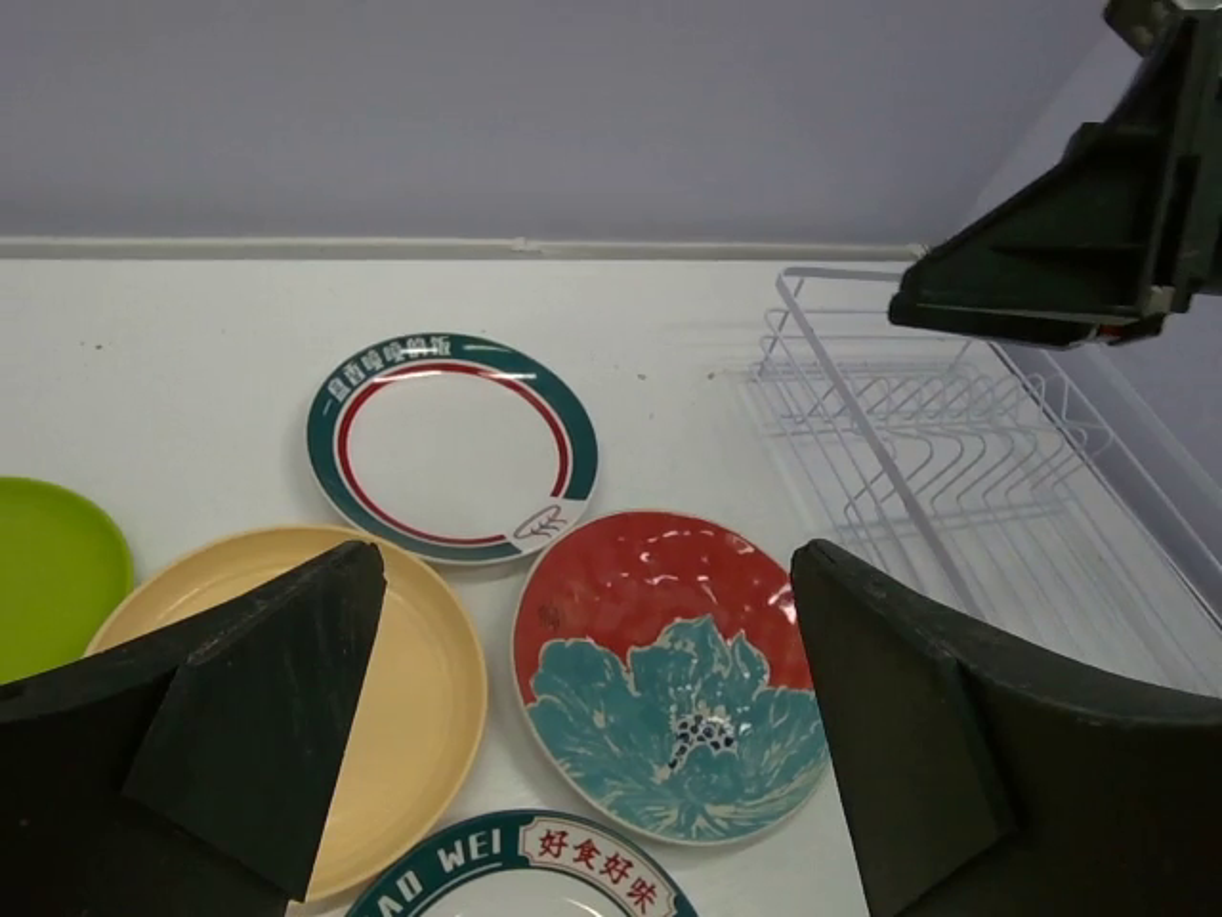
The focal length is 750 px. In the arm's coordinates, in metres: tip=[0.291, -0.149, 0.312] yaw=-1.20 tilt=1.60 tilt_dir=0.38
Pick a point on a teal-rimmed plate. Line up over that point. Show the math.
Teal-rimmed plate: pixel (451, 447)
Where the gripper would land: (440, 874)
Error right in the image ≈ -0.033 m
Error up in the image ≈ 0.268 m
Image right, in the arm's axes = (cos(yaw), sin(yaw)) = (cos(-1.20), sin(-1.20)) = (0.362, -0.932)
Image up, in the arm's axes = (-sin(yaw), cos(yaw)) = (0.932, 0.362)
Move = error right × image right + error up × image up = -0.033 × (0.362, -0.932) + 0.268 × (0.932, 0.362) = (0.238, 0.128) m
Goal = tip + move = (0.291, -0.149) + (0.238, 0.128) = (0.529, -0.021) m
Distance to move = √(0.238² + 0.128²) = 0.270 m
Lined up before moving (within 0.02 m)? 0.270 ≥ 0.02, so no
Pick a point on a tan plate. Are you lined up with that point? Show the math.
Tan plate: pixel (417, 726)
Where the gripper would land: (440, 874)
Error right in the image ≈ -0.023 m
Error up in the image ≈ 0.071 m
Image right, in the arm's axes = (cos(yaw), sin(yaw)) = (cos(-1.20), sin(-1.20)) = (0.362, -0.932)
Image up, in the arm's axes = (-sin(yaw), cos(yaw)) = (0.932, 0.362)
Move = error right × image right + error up × image up = -0.023 × (0.362, -0.932) + 0.071 × (0.932, 0.362) = (0.058, 0.047) m
Goal = tip + move = (0.291, -0.149) + (0.058, 0.047) = (0.349, -0.102) m
Distance to move = √(0.058² + 0.047²) = 0.075 m
Lined up (within 0.02 m)? 0.075 ≥ 0.02, so no
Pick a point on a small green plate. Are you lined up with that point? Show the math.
Small green plate: pixel (65, 558)
Where the gripper would land: (440, 874)
Error right in the image ≈ -0.222 m
Error up in the image ≈ 0.138 m
Image right, in the arm's axes = (cos(yaw), sin(yaw)) = (cos(-1.20), sin(-1.20)) = (0.362, -0.932)
Image up, in the arm's axes = (-sin(yaw), cos(yaw)) = (0.932, 0.362)
Move = error right × image right + error up × image up = -0.222 × (0.362, -0.932) + 0.138 × (0.932, 0.362) = (0.048, 0.257) m
Goal = tip + move = (0.291, -0.149) + (0.048, 0.257) = (0.339, 0.108) m
Distance to move = √(0.048² + 0.257²) = 0.261 m
Lined up (within 0.02 m)? 0.261 ≥ 0.02, so no
